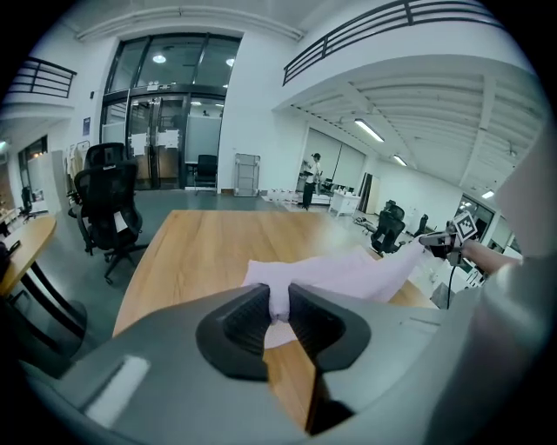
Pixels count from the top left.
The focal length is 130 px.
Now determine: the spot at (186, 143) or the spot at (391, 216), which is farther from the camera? That's the spot at (186, 143).
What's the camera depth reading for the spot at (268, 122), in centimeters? Estimated at 297 cm.
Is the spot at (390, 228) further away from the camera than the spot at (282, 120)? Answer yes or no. no
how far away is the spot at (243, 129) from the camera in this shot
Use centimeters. 284 cm from the camera.
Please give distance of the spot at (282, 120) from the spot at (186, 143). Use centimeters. Roughly 261 cm in a straight line.
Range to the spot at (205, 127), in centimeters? 274 cm or so.
